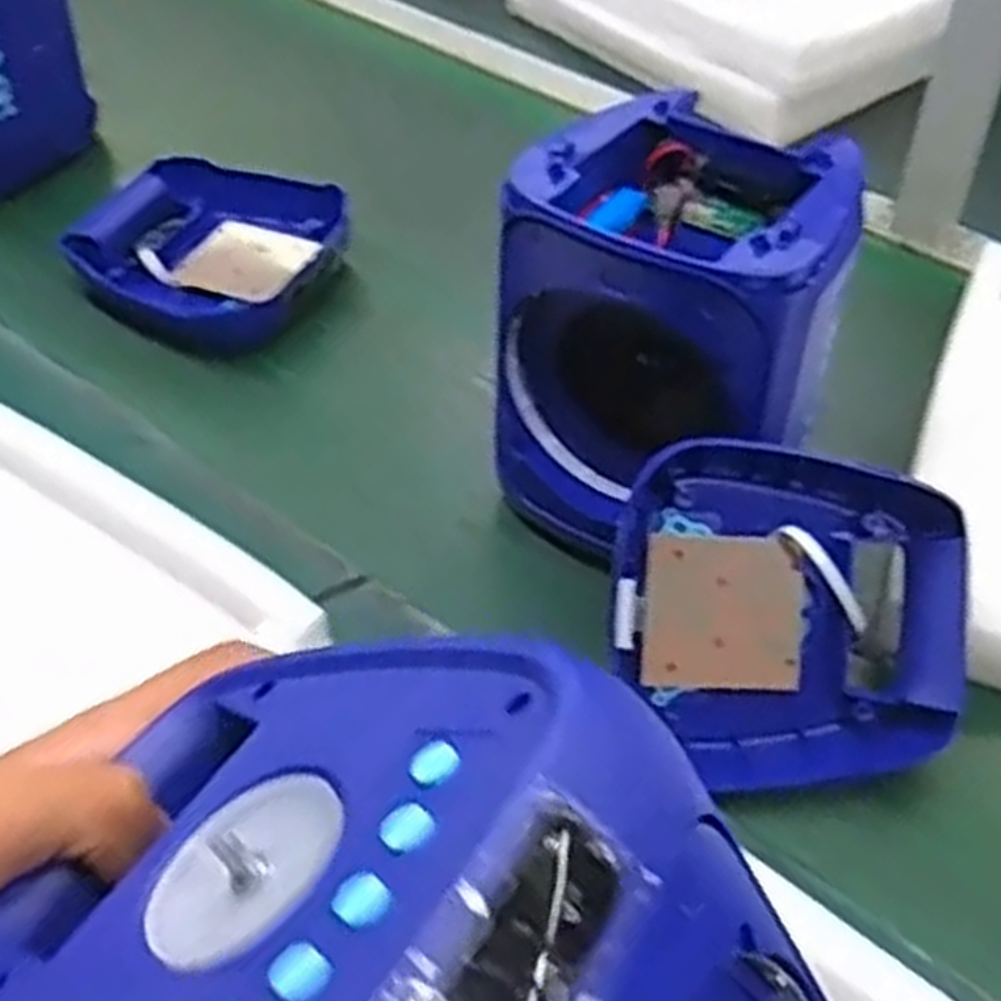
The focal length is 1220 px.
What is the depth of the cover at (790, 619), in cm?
61.0
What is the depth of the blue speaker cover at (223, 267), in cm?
87.4
